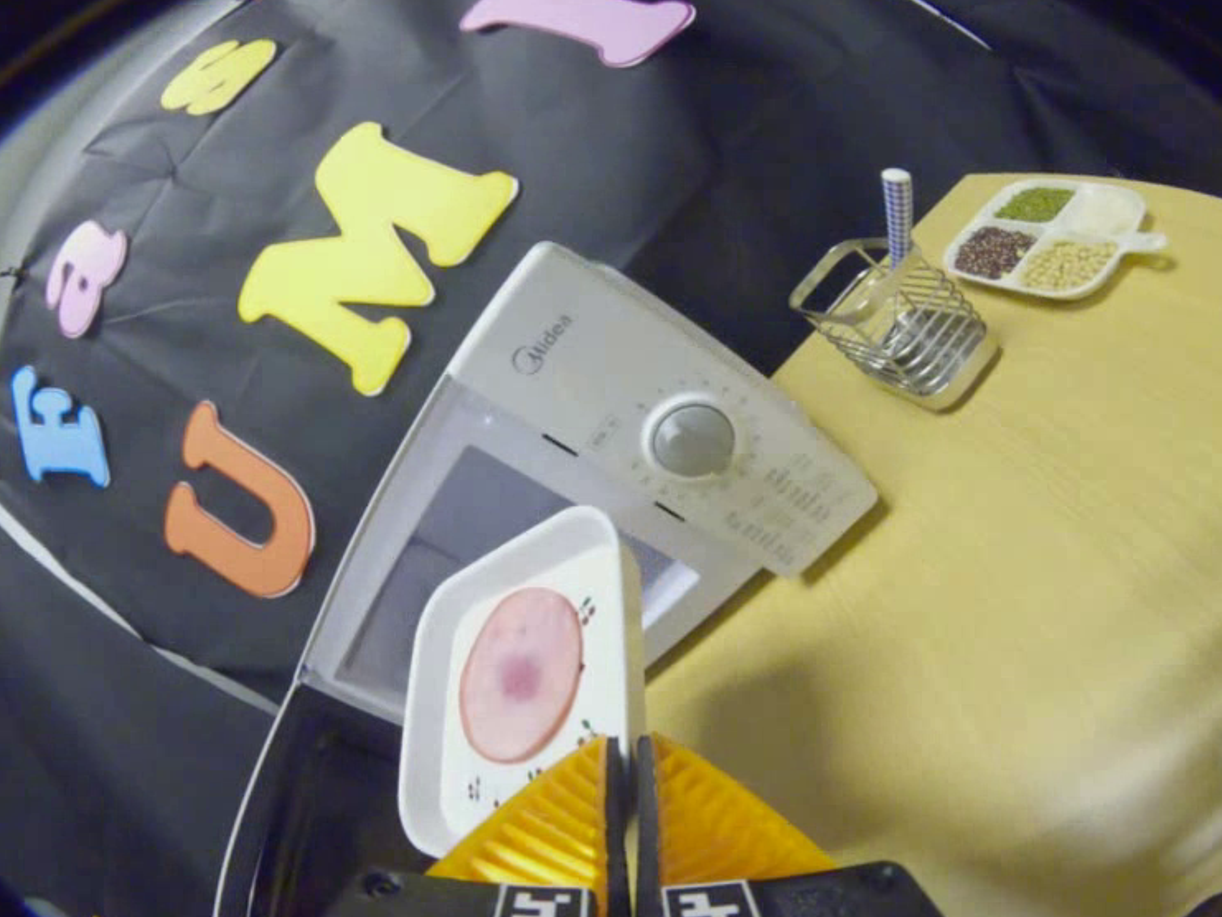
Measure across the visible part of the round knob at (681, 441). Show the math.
Actual span ≈ 4.0 cm
Edges: (650, 441), (734, 441)
Apparent span = 734 − 650 = 84 px
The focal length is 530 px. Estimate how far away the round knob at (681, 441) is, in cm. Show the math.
Distance = focal length × actual span ÷ apparent span = 530 × 4.0 ÷ 84 = 25.2 cm
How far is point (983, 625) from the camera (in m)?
0.186
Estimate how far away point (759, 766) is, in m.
0.249
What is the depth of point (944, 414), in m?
0.268
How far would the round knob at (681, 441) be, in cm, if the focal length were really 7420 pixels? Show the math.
Distance = focal length × actual span ÷ apparent span = 7420 × 4.0 ÷ 84 = 353.3 cm
